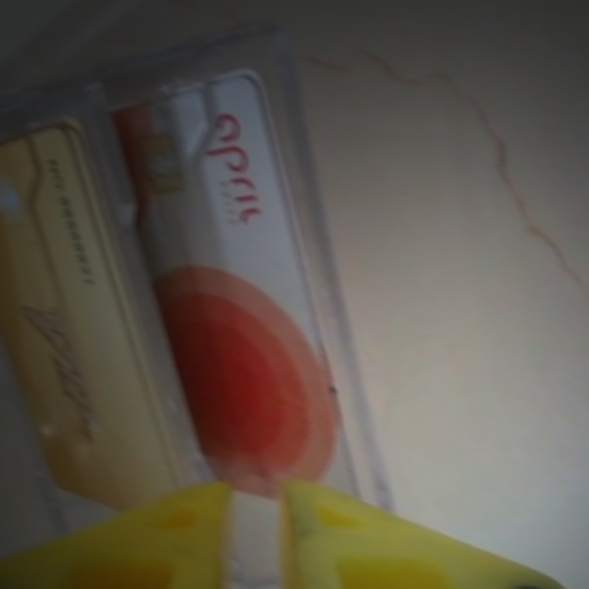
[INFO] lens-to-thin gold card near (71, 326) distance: 13.8 cm.
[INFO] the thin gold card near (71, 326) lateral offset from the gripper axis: Left by 3.8 cm.
